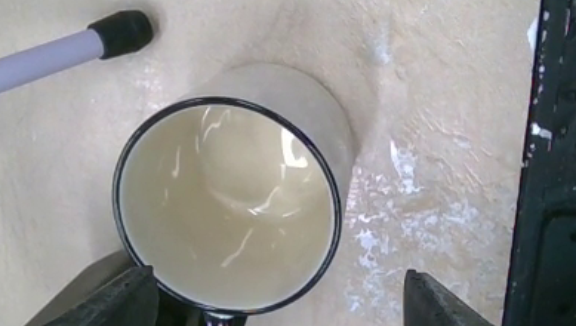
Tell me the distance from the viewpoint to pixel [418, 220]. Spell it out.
thirty-two centimetres
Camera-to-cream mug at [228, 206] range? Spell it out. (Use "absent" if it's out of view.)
thirty-three centimetres
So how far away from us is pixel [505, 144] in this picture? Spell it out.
thirty centimetres
